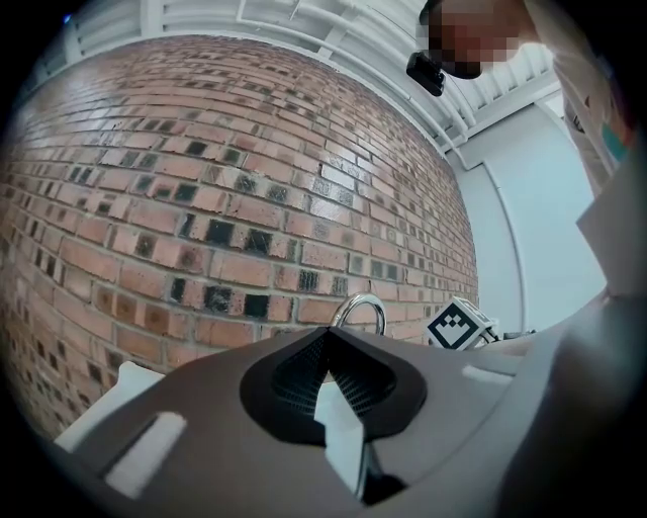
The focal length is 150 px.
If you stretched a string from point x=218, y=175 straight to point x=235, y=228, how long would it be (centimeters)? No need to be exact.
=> 13
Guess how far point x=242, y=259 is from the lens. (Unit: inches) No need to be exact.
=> 11
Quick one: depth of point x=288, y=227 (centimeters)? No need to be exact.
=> 32
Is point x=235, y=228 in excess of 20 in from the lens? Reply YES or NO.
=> NO
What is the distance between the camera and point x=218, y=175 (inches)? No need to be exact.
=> 11
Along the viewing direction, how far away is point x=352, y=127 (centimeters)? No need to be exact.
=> 51
